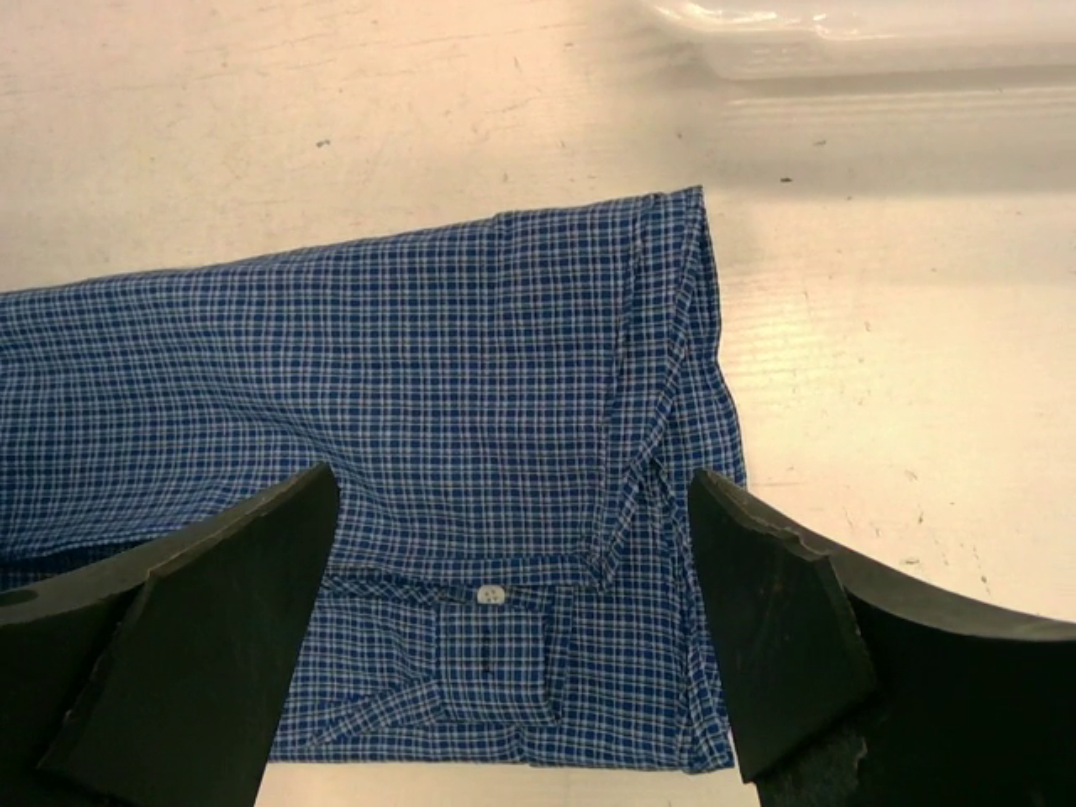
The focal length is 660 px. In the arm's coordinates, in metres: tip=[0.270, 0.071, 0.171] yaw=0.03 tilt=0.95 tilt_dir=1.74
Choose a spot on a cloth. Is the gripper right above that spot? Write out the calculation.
Cloth: at (501, 379)
Going straight down, the gripper lands at: (584, 469)
Error right in the image ≈ -0.037 m
Error up in the image ≈ 0.040 m
Image right, in the arm's axes = (cos(yaw), sin(yaw)) = (cos(0.03), sin(0.03)) = (1.000, 0.030)
Image up, in the arm's axes = (-sin(yaw), cos(yaw)) = (-0.030, 1.000)
Move = error right × image right + error up × image up = -0.037 × (1.000, 0.030) + 0.040 × (-0.030, 1.000) = (-0.038, 0.039) m
Goal = tip + move = (0.270, 0.071) + (-0.038, 0.039) = (0.232, 0.110) m
Distance to move = √((-0.038)² + 0.039²) = 0.054 m
Lined up (within 0.02 m)? 0.054 ≥ 0.02, so no
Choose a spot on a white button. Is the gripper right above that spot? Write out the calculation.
White button: at (491, 596)
Going straight down, the gripper lands at: (584, 469)
Error right in the image ≈ -0.043 m
Error up in the image ≈ -0.059 m
Image right, in the arm's axes = (cos(yaw), sin(yaw)) = (cos(0.03), sin(0.03)) = (1.000, 0.030)
Image up, in the arm's axes = (-sin(yaw), cos(yaw)) = (-0.030, 1.000)
Move = error right × image right + error up × image up = -0.043 × (1.000, 0.030) + (-0.059) × (-0.030, 1.000) = (-0.041, -0.060) m
Goal = tip + move = (0.270, 0.071) + (-0.041, -0.060) = (0.229, 0.011) m
Distance to move = √((-0.041)² + (-0.060)²) = 0.073 m
Lined up (within 0.02 m)? 0.073 ≥ 0.02, so no
